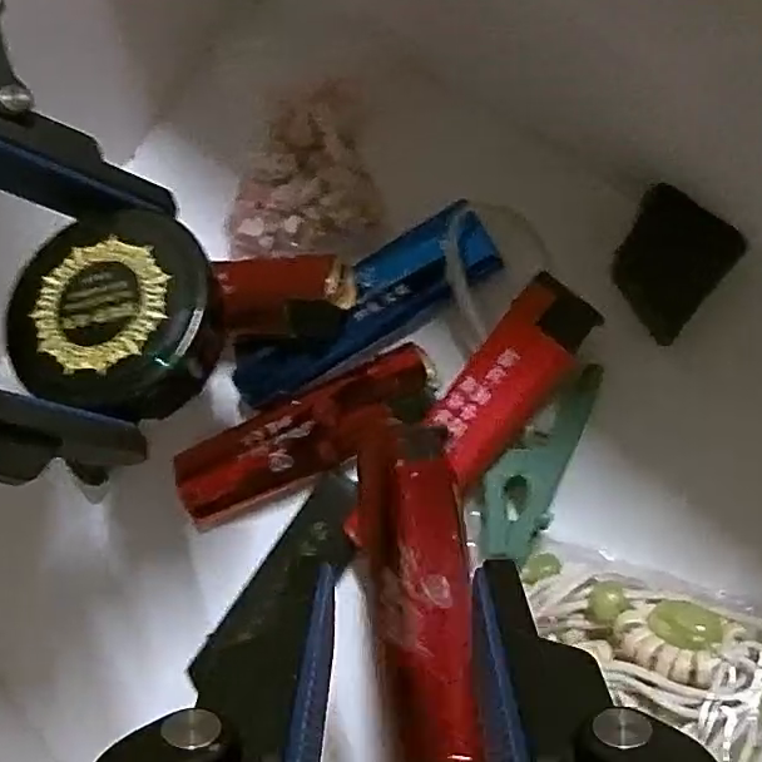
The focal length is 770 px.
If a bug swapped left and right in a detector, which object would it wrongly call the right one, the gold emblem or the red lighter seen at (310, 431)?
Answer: the gold emblem
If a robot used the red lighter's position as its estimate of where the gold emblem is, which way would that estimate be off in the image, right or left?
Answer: right
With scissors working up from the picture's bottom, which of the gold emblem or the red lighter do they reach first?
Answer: the red lighter
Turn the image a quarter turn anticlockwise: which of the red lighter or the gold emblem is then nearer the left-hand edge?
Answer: the gold emblem
